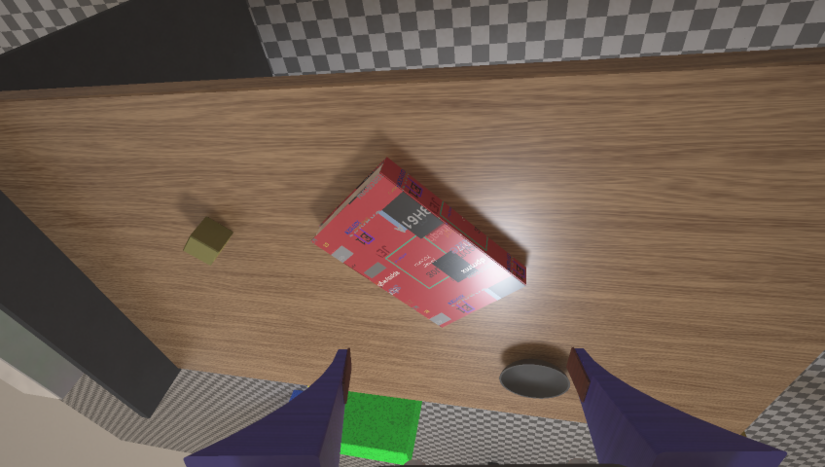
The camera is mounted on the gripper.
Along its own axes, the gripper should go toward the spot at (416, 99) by 0.007 m to the left and 0.023 m up.
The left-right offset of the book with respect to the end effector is 0.005 m to the left.
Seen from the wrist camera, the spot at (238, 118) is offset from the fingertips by 0.198 m to the left.
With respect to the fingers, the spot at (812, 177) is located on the right.
